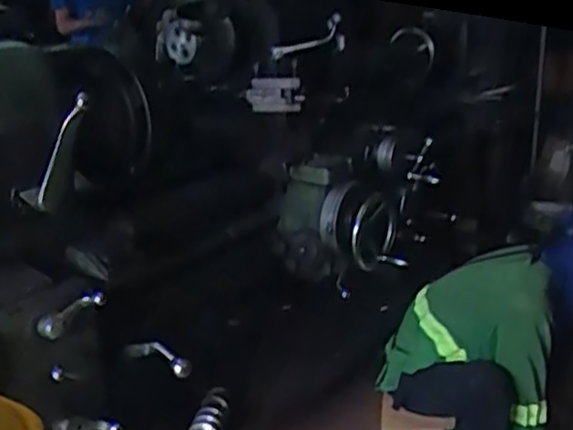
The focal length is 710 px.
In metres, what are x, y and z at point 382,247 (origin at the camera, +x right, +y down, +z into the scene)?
(0.248, 0.084, 1.855)

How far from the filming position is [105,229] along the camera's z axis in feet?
4.728

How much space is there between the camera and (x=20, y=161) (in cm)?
119.8

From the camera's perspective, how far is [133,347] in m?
1.347

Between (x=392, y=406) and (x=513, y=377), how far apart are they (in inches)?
16.47

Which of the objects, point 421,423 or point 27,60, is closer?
point 27,60

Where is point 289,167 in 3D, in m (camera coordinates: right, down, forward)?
(0.007, -0.121, 1.801)

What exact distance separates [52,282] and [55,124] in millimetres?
278

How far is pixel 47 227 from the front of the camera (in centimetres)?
126.0

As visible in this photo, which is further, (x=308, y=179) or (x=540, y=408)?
(x=308, y=179)

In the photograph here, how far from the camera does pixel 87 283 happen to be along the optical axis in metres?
1.278

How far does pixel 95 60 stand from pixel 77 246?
0.385m

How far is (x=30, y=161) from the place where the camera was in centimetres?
120.8

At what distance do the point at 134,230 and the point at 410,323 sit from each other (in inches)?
30.86

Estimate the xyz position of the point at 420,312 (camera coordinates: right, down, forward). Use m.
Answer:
(0.339, 0.246, 1.811)

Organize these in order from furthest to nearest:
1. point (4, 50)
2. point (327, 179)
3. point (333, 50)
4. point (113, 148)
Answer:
point (333, 50), point (327, 179), point (113, 148), point (4, 50)

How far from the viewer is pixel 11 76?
1176 millimetres

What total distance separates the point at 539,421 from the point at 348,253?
1.875 feet

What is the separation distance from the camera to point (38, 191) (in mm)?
1239

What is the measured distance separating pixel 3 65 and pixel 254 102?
736 millimetres

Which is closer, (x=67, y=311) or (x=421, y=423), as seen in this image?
(x=67, y=311)

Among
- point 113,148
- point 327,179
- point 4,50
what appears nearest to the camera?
point 4,50

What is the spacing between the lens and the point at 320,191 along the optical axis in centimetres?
176.3
